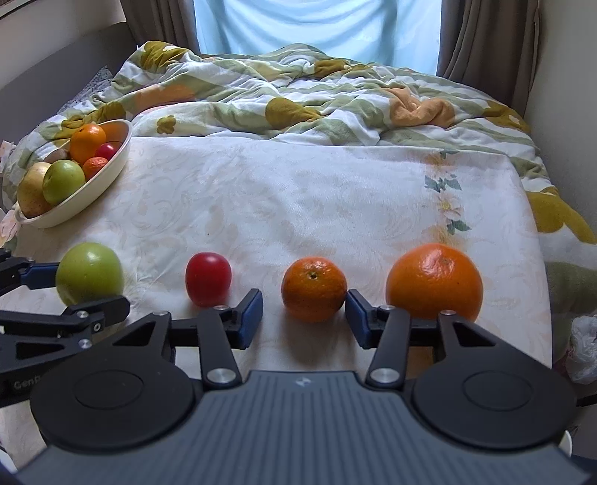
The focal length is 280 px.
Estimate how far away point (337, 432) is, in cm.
4.1
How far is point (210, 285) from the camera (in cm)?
15.3
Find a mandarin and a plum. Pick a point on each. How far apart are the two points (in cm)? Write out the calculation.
Mandarin: at (313, 288), depth ~ 13.8 cm
Plum: at (208, 279), depth ~ 15.4 cm
Offset across the image ~ 6.0 cm
Depth offset = 15.4 - 13.8 = 1.6 cm
Distance = sqrt(offset across the image**2 + depth offset**2) = sqrt(6.0**2 + 1.6**2) = 6.2 cm
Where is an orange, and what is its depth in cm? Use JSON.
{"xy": [434, 282], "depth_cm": 12.3}
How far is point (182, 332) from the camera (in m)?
0.084
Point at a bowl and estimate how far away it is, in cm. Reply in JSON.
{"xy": [111, 164], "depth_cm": 23.0}
